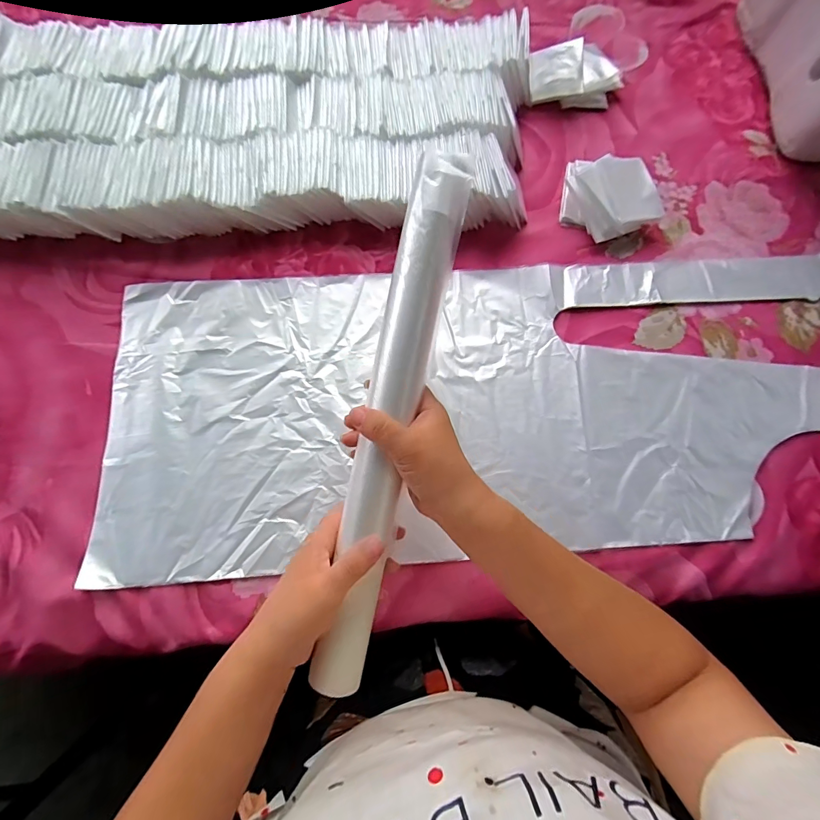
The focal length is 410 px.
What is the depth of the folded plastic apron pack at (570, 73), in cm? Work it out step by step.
Endpoints: (528, 73), (621, 73)
Physical size ≈ 12.1 cm
Size in the image = 621 - 528 = 93 px
Depth = focal length · physical size / size in the image = 410 · 12.1 / 93 = 53.3 cm
